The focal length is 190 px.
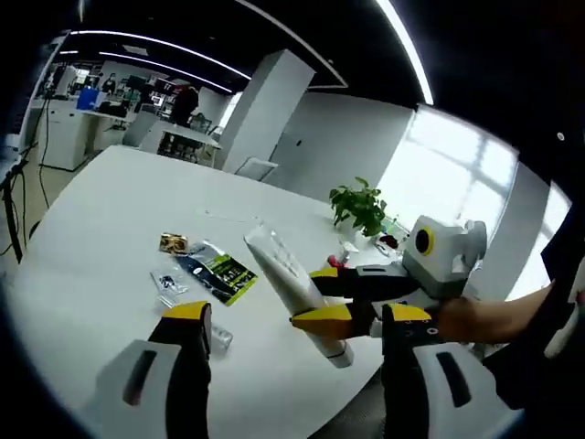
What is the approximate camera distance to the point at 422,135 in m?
2.128

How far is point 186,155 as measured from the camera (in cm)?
321.3

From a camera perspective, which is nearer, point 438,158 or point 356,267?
point 356,267

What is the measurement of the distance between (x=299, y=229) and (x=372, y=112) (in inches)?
111.95

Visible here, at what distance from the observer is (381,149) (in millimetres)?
2533

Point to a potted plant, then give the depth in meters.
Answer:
[361, 206], 1.033 meters

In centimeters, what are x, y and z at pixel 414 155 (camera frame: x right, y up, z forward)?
(162.7, 87.4, 221.6)

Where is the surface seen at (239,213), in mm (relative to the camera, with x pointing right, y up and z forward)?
(-207, 20, 671)

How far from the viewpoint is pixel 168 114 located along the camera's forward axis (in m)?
3.410

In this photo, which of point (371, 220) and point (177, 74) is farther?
point (177, 74)

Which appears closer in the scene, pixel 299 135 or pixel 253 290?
pixel 253 290

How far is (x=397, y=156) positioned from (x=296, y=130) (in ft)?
6.925

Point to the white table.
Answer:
[110, 201]

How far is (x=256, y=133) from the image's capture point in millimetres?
2781

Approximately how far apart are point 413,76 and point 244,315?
3242 mm

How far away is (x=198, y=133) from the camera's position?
261.4cm

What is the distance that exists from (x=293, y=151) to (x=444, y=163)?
268.7 cm

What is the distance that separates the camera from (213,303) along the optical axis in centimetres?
28.6

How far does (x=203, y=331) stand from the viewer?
7.8 cm
